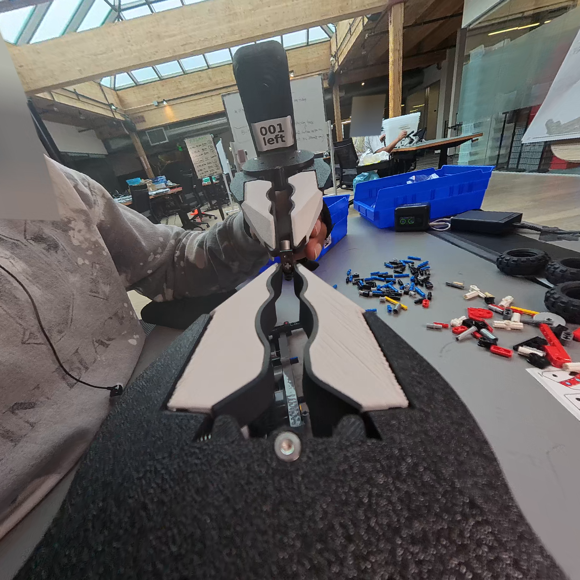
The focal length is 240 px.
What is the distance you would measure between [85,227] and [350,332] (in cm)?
37.2

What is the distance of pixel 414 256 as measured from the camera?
473mm

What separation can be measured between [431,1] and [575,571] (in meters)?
6.991

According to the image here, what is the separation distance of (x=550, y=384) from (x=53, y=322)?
460 millimetres

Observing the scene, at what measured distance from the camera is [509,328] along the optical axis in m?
0.265

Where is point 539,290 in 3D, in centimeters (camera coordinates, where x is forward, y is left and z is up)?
(31.4, -32.2, 0.0)

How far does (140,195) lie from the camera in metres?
3.169

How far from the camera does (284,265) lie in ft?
0.482

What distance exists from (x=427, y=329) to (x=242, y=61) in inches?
12.66

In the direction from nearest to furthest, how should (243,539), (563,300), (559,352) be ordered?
(243,539) → (559,352) → (563,300)

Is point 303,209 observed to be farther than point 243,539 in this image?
Yes

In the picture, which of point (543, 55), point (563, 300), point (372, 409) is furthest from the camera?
point (543, 55)

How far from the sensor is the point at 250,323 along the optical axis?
3.55 inches

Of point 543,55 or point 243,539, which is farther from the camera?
point 543,55

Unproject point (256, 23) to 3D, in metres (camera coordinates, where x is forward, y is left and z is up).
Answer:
(4.024, 0.552, 4.404)

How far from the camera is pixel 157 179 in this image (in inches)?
196.11

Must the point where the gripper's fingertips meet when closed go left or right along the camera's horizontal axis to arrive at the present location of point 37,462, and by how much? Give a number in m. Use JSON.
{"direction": "left", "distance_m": 0.204}

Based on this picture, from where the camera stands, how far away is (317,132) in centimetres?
230.5

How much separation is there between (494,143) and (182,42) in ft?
18.954

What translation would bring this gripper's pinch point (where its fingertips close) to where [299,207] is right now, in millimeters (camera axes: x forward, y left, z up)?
(20, -7, 44)

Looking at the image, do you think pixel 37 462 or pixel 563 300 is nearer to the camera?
pixel 37 462

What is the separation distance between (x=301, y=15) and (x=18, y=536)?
607.7cm

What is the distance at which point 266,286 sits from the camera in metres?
0.112

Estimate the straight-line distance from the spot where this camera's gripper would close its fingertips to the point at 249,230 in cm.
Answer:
18.8

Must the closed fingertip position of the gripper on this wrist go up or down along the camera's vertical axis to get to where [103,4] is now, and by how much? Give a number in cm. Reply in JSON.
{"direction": "up", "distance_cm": 492.1}

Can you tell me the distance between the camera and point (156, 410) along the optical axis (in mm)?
62

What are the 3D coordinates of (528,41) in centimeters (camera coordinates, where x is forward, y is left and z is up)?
(362.1, -354.9, 369.8)
